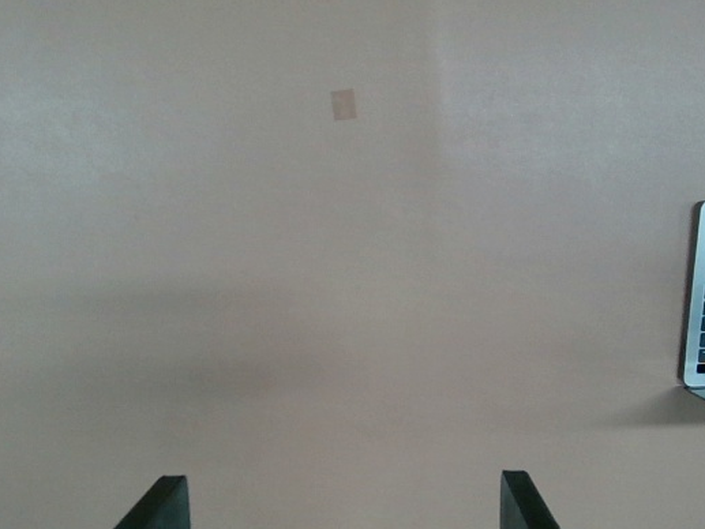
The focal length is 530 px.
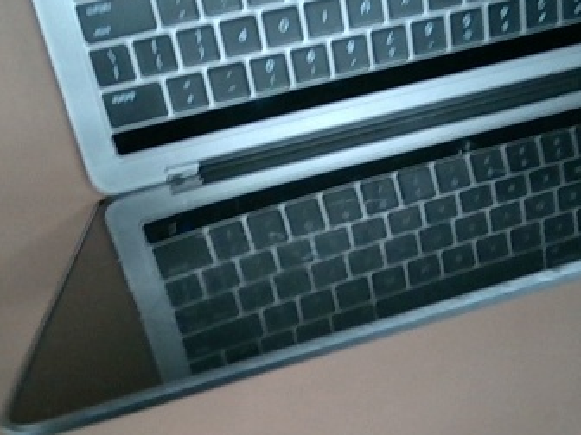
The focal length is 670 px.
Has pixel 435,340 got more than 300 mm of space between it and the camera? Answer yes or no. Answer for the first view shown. Yes
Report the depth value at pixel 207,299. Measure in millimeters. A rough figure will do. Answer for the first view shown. 587 mm
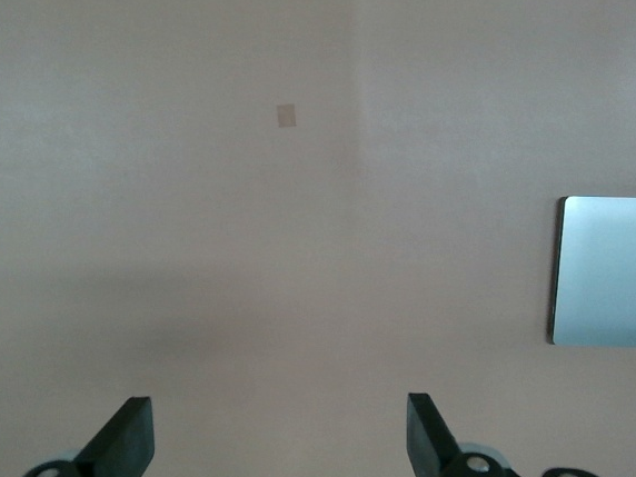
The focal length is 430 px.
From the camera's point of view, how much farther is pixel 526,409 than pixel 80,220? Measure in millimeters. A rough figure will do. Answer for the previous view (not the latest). 93 mm
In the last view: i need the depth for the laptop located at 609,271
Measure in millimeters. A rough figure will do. 603 mm
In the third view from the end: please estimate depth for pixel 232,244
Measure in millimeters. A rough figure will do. 578 mm
